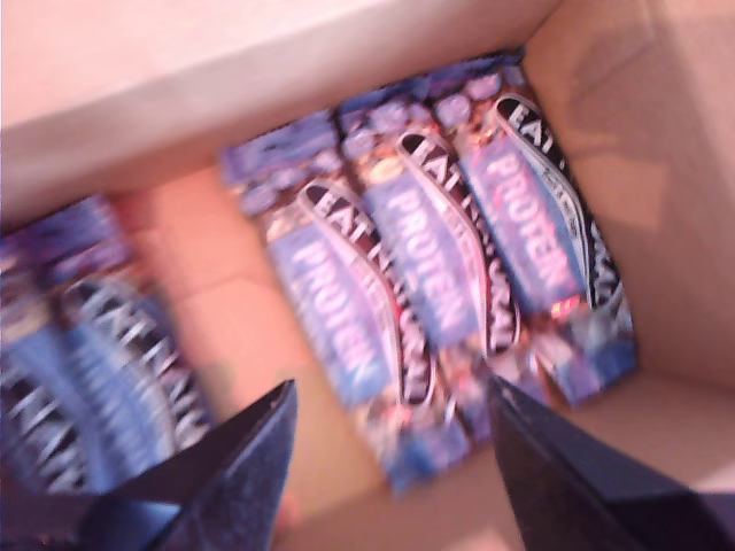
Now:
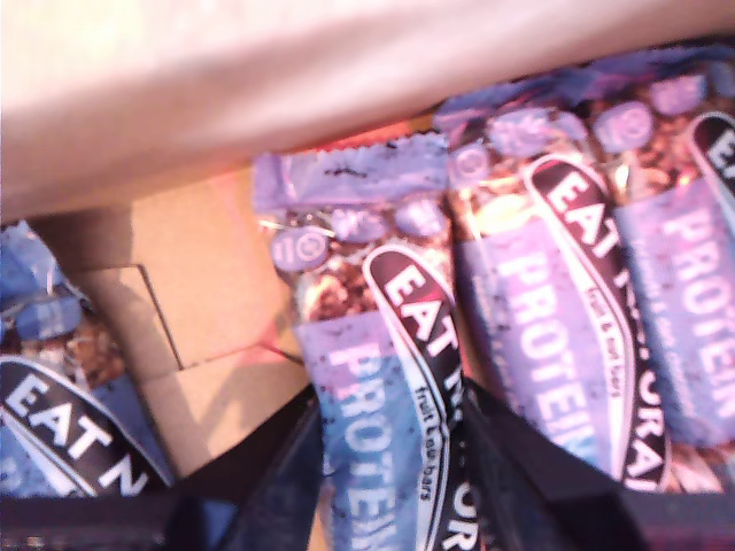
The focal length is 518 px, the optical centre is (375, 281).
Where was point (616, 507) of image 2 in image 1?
on the gripper
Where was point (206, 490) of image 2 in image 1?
on the gripper
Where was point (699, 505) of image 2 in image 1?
on the gripper
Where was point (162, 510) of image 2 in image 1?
on the gripper
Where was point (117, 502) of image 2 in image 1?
on the gripper
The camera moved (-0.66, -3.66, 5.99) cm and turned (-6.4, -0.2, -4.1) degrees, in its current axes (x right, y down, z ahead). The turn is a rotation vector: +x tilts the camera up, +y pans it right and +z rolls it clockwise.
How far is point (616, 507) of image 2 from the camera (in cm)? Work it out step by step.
Same point in image 1: it moves with the camera, so can't triangulate
Depth ~ 5.7 cm
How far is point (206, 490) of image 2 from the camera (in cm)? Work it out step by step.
Same point in image 1: it moves with the camera, so can't triangulate
Depth ~ 8.1 cm
